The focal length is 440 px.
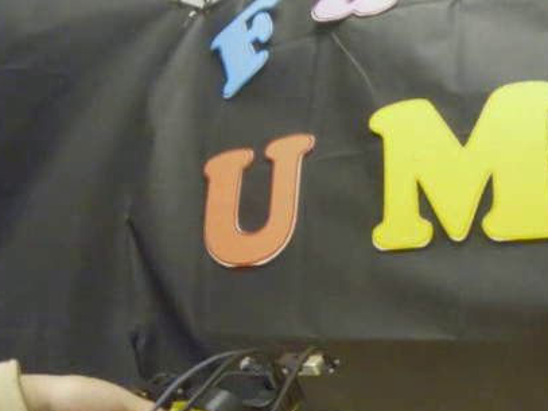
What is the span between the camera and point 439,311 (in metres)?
0.640

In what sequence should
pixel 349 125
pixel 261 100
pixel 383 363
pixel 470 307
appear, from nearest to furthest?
pixel 470 307 < pixel 383 363 < pixel 349 125 < pixel 261 100

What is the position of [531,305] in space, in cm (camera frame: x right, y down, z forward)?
(37.9, 16.7, 54.1)

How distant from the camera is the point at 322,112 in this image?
94.9 centimetres

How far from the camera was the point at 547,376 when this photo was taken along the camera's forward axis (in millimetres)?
511

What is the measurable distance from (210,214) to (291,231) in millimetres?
268

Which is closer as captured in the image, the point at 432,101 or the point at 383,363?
the point at 383,363

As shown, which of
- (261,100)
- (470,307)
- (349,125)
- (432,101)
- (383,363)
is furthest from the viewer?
(261,100)

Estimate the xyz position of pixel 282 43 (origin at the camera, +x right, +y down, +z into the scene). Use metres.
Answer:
(-0.032, -0.487, 1.115)

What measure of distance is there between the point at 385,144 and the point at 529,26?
39.6 cm

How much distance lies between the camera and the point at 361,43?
0.939 metres

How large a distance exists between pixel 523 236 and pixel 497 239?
4.3 centimetres

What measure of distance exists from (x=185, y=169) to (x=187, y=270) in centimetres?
30.5

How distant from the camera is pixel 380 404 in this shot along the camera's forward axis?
67.9cm

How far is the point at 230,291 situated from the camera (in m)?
0.948

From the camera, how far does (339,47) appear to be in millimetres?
977

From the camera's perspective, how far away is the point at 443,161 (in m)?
0.719

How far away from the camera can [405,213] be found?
74.1 centimetres

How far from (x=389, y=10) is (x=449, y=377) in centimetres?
91.4

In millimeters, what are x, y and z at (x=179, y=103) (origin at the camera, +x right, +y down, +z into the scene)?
(-327, -353, 1289)

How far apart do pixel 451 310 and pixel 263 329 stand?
0.402 metres

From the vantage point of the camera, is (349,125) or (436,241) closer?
(436,241)

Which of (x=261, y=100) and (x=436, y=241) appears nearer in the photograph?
(x=436, y=241)
